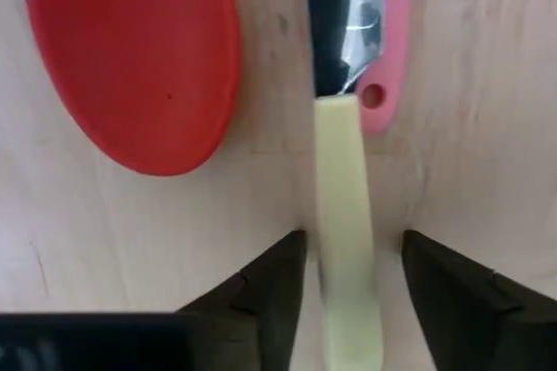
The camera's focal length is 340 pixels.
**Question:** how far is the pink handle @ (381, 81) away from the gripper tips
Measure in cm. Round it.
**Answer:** 6 cm

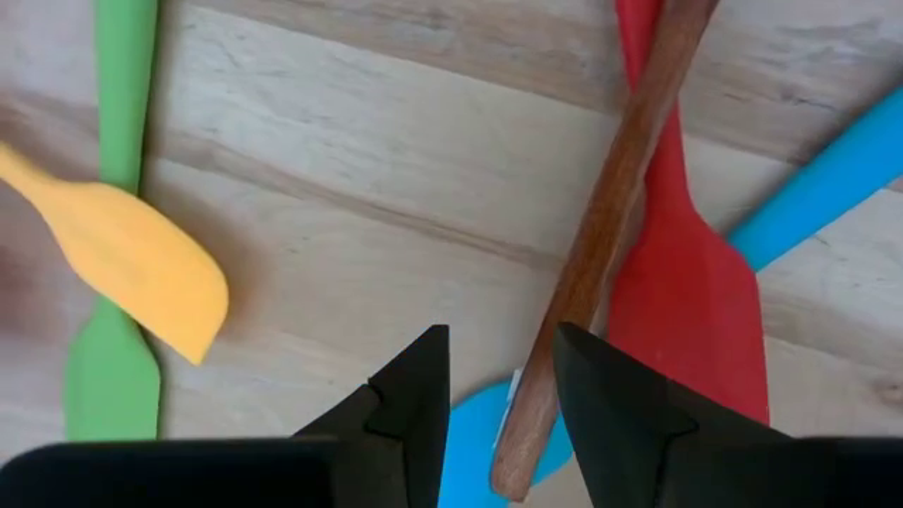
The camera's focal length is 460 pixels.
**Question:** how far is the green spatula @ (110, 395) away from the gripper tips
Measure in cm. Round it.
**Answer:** 15 cm

